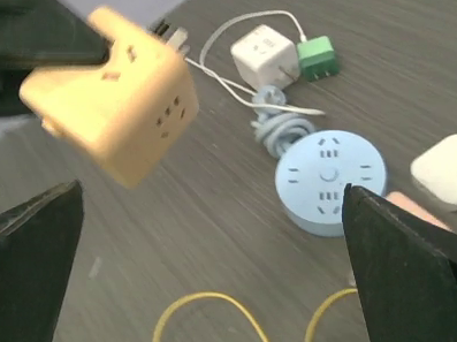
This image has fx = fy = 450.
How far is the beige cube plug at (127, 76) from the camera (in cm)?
20.0
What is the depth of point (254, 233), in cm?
44.0
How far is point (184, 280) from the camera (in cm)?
43.4
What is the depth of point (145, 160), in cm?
21.3
